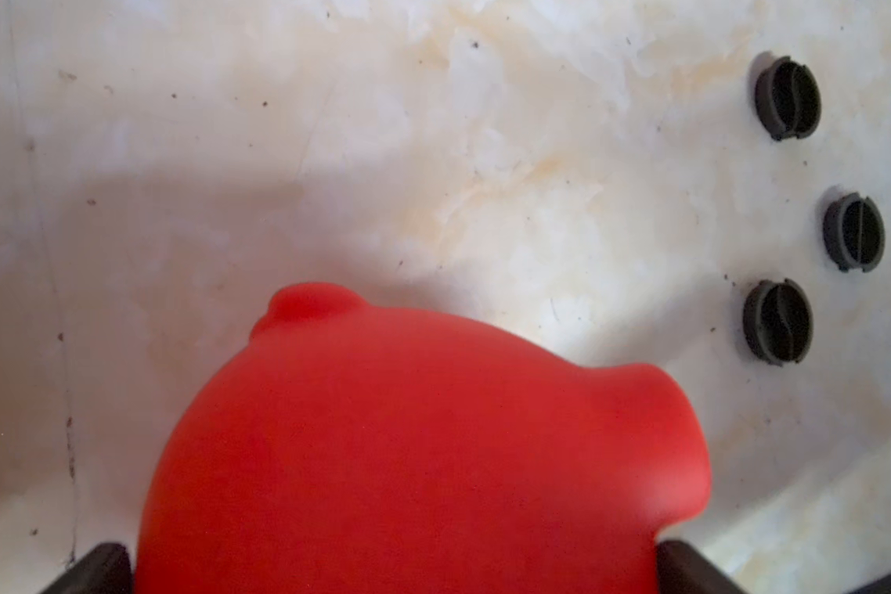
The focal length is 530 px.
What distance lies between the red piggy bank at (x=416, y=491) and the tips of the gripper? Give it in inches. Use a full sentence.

The distance separating the red piggy bank at (x=416, y=491) from the fingertips is 1.2 in.

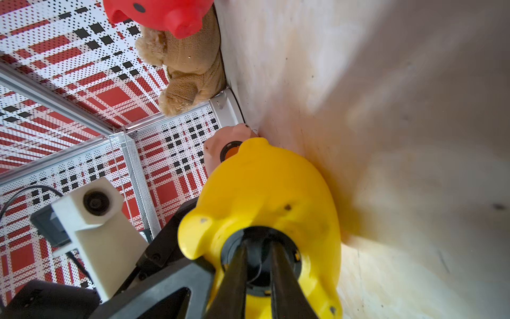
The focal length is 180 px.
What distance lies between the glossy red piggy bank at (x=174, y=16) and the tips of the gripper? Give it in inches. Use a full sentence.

The distance separating the glossy red piggy bank at (x=174, y=16) from the fingertips is 7.0 in.

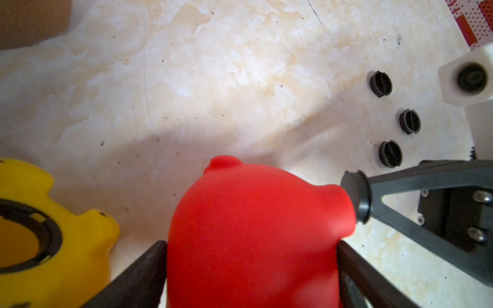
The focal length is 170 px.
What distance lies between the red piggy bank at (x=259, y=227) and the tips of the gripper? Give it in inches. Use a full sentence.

The distance separating the red piggy bank at (x=259, y=227) from the fingertips is 1.2 in.

